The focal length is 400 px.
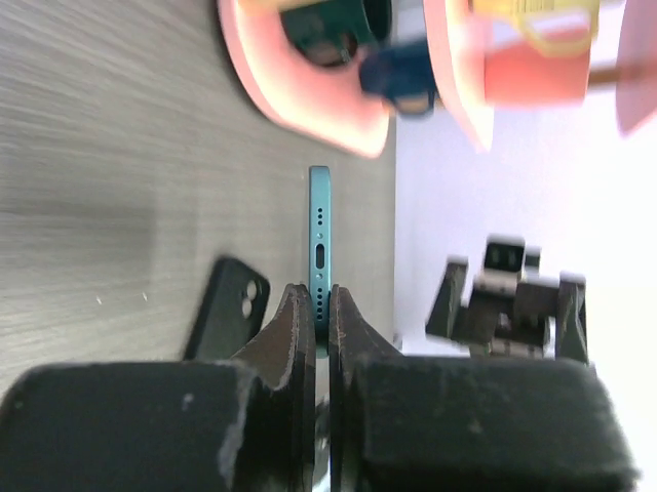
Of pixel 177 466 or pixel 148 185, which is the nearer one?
pixel 177 466

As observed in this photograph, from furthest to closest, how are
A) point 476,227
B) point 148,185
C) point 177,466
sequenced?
point 476,227 → point 148,185 → point 177,466

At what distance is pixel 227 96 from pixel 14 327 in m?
0.241

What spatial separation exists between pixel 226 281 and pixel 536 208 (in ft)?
1.984

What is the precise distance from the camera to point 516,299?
15.40 inches

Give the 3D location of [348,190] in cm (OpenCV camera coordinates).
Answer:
(2.8, -8.6, 59.9)

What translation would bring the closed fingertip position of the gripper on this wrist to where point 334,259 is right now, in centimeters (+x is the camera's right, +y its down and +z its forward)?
(1.0, -0.2, 40.9)

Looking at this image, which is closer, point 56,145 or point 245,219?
point 56,145

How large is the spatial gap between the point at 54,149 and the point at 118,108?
0.053m

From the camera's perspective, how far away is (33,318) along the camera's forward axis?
0.714 ft

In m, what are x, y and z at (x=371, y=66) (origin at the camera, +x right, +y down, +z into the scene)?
(0.056, -0.247, 0.543)

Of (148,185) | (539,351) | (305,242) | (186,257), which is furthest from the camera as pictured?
(305,242)

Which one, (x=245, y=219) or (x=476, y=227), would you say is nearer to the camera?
(x=245, y=219)

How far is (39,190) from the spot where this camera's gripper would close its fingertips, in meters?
0.179

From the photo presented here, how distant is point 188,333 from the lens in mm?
319

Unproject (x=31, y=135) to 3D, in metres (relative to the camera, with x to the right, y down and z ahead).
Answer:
(-0.162, -0.061, 0.216)

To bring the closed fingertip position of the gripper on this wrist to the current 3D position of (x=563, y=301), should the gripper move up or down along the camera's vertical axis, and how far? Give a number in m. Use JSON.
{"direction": "down", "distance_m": 0.027}

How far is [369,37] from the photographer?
0.357 meters

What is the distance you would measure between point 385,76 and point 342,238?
227mm

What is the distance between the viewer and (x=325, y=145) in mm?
529

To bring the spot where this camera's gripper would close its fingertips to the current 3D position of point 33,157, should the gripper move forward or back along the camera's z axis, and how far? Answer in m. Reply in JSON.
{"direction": "forward", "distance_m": 0.067}

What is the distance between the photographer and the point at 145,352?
283 millimetres

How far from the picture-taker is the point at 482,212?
2.517ft

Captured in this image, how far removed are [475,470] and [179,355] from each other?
1.039ft

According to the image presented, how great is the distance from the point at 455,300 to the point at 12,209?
32.8 centimetres

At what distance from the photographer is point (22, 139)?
212mm

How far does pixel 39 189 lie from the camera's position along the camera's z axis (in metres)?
0.220
